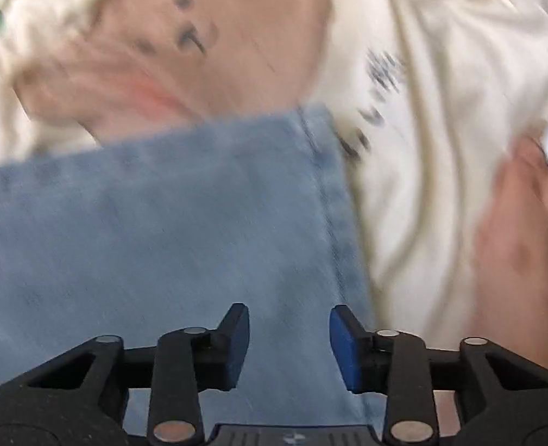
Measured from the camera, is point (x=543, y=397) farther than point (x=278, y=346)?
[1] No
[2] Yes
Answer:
1
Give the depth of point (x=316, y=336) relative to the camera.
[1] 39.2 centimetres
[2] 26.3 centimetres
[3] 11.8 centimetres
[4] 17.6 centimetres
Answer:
2
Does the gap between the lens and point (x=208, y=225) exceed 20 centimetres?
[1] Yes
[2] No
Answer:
1
